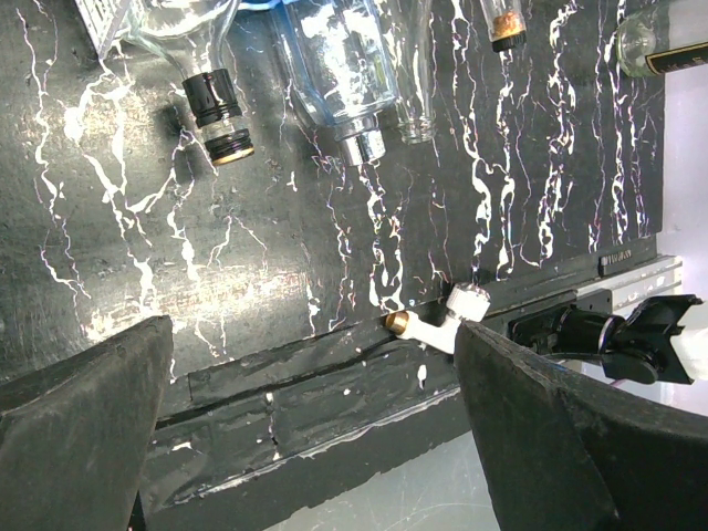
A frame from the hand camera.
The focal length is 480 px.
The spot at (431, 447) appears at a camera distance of 50.1 cm.
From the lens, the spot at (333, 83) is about 31.7 cm away.
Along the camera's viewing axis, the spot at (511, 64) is 51.5 cm out.
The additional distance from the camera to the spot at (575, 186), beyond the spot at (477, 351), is 46.9 cm.
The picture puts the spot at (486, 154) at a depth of 50.7 cm.
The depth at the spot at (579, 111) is 59.0 cm.
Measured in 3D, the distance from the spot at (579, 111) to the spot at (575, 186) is 8.9 cm.
